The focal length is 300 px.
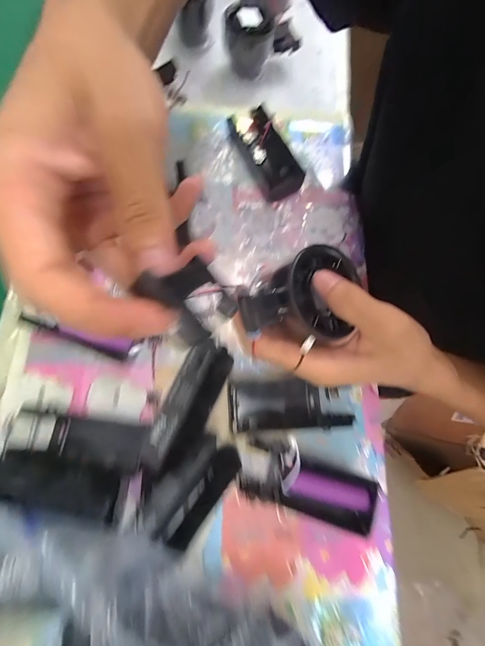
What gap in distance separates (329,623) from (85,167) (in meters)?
0.352

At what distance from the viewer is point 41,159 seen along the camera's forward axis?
0.094 metres

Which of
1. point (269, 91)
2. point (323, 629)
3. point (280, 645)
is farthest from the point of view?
point (269, 91)

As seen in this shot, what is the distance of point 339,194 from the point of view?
0.334 m

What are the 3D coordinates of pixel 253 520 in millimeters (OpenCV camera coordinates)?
(9, 167, 263)

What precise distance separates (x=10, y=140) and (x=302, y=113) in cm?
36.7

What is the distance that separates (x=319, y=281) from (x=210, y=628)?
0.736 feet

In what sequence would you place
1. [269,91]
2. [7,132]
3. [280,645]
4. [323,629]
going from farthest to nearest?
1. [269,91]
2. [323,629]
3. [280,645]
4. [7,132]

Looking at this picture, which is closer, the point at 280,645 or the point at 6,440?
the point at 280,645

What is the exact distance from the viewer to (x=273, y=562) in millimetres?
254

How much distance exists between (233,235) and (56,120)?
228 mm

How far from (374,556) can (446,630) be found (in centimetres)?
97.4

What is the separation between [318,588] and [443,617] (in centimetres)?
99.5

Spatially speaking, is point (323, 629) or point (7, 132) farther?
point (323, 629)

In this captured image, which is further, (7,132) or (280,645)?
(280,645)

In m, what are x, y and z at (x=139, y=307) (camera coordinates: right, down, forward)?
(-0.032, -0.005, 0.092)

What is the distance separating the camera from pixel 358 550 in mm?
260

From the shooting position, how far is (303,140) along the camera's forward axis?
34.7cm

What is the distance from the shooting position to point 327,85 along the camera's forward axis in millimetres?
369

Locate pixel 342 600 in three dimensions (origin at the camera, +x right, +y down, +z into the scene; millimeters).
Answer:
(82, 227, 256)

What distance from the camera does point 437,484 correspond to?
677 mm

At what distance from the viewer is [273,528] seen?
0.854 ft

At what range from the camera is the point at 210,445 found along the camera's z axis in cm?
23.5
